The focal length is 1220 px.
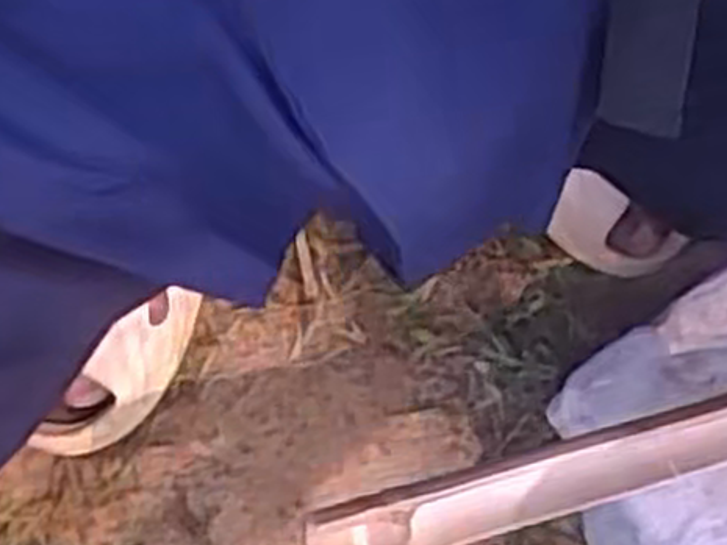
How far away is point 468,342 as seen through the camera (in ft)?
2.396

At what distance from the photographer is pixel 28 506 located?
722mm

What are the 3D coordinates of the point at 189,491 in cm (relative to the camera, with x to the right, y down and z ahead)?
(-9.9, 12.6, 72.8)

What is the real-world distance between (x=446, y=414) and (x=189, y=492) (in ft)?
0.508

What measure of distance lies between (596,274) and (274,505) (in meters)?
0.238

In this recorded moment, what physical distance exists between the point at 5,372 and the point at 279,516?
26.6 cm

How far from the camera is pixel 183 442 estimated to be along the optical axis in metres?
0.738

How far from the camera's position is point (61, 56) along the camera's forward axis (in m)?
0.401

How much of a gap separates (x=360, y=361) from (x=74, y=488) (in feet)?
0.586

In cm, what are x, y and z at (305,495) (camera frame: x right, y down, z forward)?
(-3.2, 12.8, 72.1)

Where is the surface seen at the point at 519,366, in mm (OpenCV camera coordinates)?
(93, 55, 723)

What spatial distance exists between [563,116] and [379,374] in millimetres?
313

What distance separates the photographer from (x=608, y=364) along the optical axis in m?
0.642

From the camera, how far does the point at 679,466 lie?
557 mm

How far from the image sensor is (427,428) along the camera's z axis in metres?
0.728

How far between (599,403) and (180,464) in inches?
9.97

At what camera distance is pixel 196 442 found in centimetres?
73.8

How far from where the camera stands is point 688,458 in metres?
0.559
